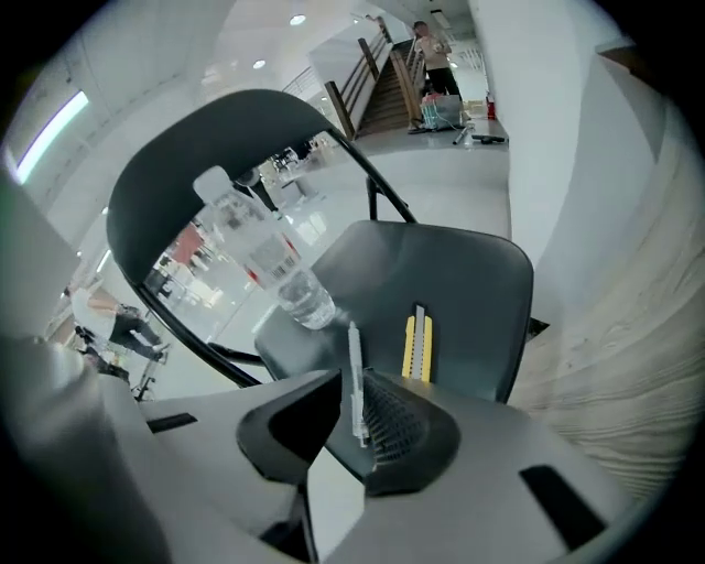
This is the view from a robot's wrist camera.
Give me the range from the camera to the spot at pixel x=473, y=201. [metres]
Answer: Around 0.904 metres
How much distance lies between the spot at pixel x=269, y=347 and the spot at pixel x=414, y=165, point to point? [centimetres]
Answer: Around 157.5 centimetres
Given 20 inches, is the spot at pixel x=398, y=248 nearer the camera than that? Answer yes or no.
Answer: Yes
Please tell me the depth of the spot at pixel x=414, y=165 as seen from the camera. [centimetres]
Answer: Around 115.8 centimetres
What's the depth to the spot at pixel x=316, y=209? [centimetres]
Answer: Around 176.4 centimetres
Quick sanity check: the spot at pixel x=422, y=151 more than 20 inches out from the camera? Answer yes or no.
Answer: Yes
